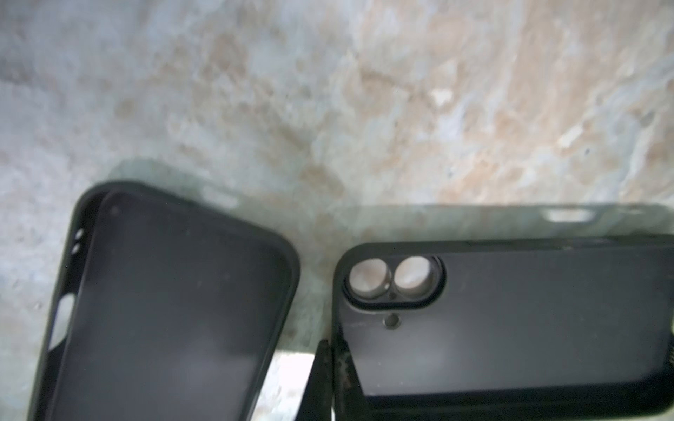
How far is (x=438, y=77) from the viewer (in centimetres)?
8.2

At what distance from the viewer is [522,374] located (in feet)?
0.337

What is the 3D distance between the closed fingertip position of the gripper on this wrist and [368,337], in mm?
16

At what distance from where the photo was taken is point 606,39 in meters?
0.084

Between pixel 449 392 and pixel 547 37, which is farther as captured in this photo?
pixel 449 392

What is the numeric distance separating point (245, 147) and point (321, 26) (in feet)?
0.147

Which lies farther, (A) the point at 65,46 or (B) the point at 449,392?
(B) the point at 449,392

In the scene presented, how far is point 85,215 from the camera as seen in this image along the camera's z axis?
0.076 metres

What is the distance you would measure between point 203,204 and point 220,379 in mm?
66

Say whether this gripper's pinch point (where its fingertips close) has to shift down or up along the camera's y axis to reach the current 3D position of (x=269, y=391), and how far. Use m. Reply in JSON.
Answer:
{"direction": "down", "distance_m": 0.018}

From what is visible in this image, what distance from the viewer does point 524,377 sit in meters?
0.103

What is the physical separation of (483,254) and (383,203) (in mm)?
43

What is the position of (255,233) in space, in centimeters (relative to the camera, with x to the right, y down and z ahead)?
(-2.7, 0.6, 8.3)

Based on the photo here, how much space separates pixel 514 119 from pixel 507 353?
0.292 feet

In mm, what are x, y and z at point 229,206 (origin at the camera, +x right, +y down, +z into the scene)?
(-37, -4, 85)

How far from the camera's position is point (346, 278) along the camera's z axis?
0.300ft

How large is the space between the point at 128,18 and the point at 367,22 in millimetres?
75

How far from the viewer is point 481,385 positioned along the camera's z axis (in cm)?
10.3

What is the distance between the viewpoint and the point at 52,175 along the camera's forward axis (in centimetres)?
7.9

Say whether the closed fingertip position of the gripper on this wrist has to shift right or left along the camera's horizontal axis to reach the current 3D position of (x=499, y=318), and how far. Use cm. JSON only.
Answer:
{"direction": "right", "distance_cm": 6.9}

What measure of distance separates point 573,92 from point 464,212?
0.056m

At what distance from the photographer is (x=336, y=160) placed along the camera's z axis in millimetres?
85

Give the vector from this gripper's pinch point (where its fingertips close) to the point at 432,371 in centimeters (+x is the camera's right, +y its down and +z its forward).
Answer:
(4.4, 1.0, 0.6)

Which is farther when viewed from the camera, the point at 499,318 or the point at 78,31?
the point at 499,318

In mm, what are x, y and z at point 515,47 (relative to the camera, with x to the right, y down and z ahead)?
(64, -55, 83)
